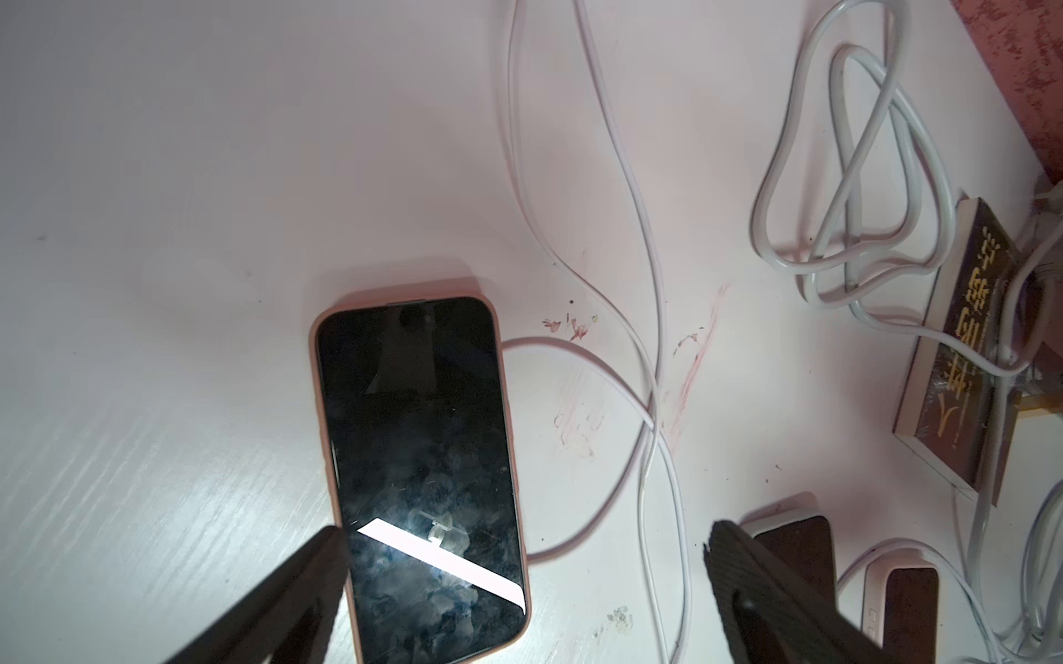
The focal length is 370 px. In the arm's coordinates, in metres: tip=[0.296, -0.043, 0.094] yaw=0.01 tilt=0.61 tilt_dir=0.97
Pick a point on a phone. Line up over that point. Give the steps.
Phone: pixel (407, 361)
Going straight down, the gripper lands at: (467, 459)
Error right in the image ≈ -0.025 m
Error up in the image ≈ 0.040 m
Image right, in the arm's axes = (cos(yaw), sin(yaw)) = (cos(0.01), sin(0.01)) = (1.000, 0.010)
Image up, in the arm's axes = (-sin(yaw), cos(yaw)) = (-0.010, 1.000)
Move = error right · image right + error up · image up = -0.025 · (1.000, 0.010) + 0.040 · (-0.010, 1.000) = (-0.025, 0.040) m
Target = tip + move = (0.296, -0.043) + (-0.025, 0.040) = (0.271, -0.003) m
Length of the move = √((-0.025)² + 0.040²) = 0.047 m
Already lined up (within 0.02 m)? 0.047 ≥ 0.02, so no
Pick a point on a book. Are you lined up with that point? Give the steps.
Book: pixel (943, 416)
Going straight down, the gripper lands at: (467, 459)
Error right in the image ≈ 0.378 m
Error up in the image ≈ -0.011 m, after correcting for the viewing angle (in raw pixels, the point is above the landing spot)
Image right, in the arm's axes = (cos(yaw), sin(yaw)) = (cos(0.01), sin(0.01)) = (1.000, 0.010)
Image up, in the arm's axes = (-sin(yaw), cos(yaw)) = (-0.010, 1.000)
Move = error right · image right + error up · image up = 0.378 · (1.000, 0.010) + (-0.011) · (-0.010, 1.000) = (0.378, -0.007) m
Target = tip + move = (0.296, -0.043) + (0.378, -0.007) = (0.674, -0.050) m
Length of the move = √(0.378² + (-0.007)²) = 0.378 m
Lined up (within 0.02 m)? 0.378 ≥ 0.02, so no
